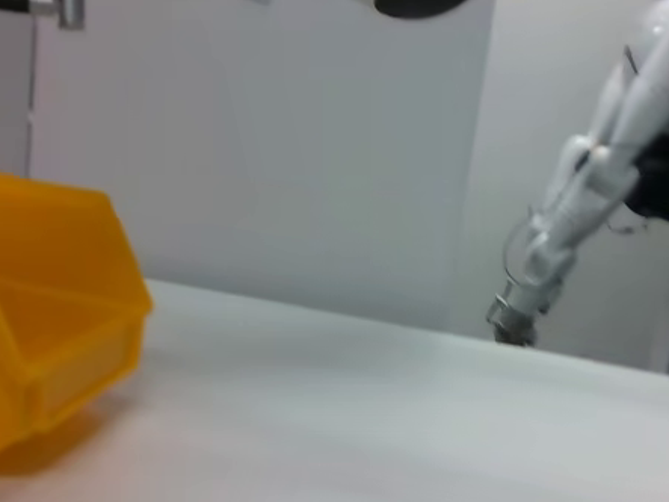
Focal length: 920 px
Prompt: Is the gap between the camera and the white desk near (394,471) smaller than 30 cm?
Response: no

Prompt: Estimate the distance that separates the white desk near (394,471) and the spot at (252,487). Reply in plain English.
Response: It's about 8.5 cm.

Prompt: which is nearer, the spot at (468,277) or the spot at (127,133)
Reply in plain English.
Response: The spot at (127,133) is the nearer one.

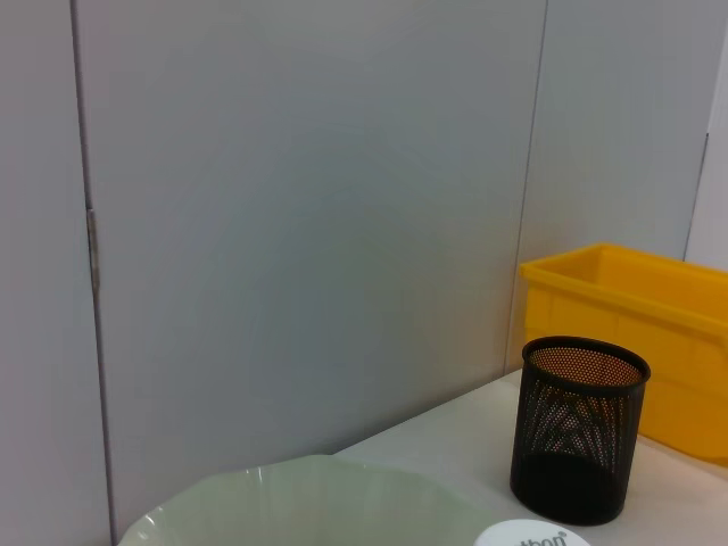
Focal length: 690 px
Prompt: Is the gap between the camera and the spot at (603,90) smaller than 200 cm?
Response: yes

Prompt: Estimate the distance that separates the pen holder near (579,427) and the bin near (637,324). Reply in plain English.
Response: It's about 14.6 cm.

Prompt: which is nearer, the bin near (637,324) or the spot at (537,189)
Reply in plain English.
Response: The bin near (637,324) is the nearer one.

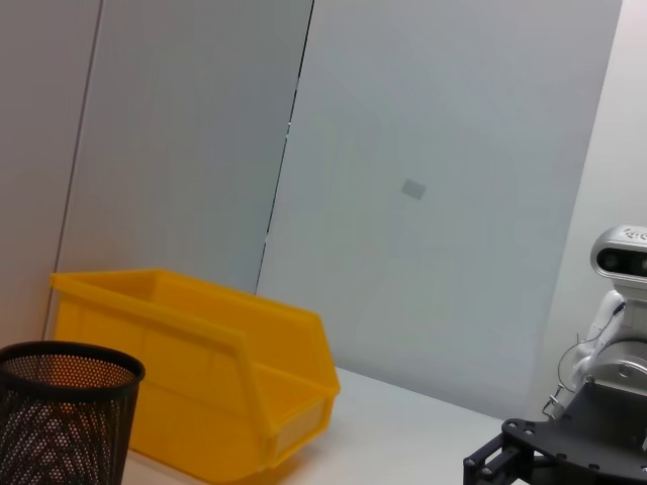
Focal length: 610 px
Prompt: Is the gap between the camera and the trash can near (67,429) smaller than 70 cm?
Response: yes

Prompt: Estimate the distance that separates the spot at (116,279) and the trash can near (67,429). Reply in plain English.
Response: It's about 25.5 cm.

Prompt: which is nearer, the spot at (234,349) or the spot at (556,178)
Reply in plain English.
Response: The spot at (234,349) is the nearer one.

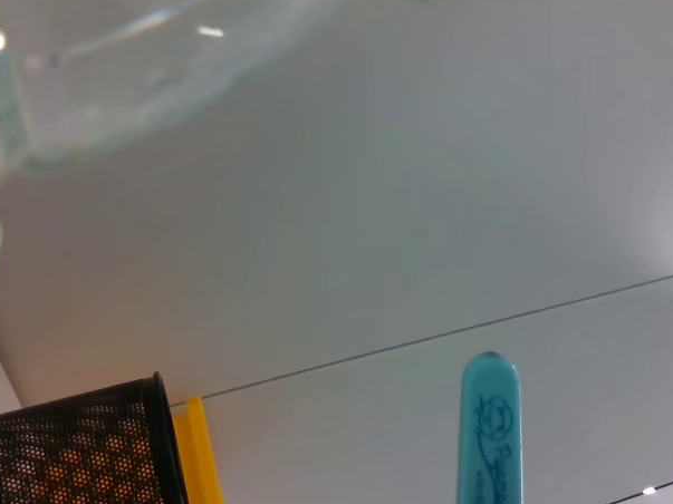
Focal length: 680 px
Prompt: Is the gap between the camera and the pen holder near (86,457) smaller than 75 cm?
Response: yes

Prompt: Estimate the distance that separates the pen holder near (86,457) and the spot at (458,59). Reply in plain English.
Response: It's about 31.9 cm.

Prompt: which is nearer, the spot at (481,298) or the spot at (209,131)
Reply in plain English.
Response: The spot at (209,131) is the nearer one.

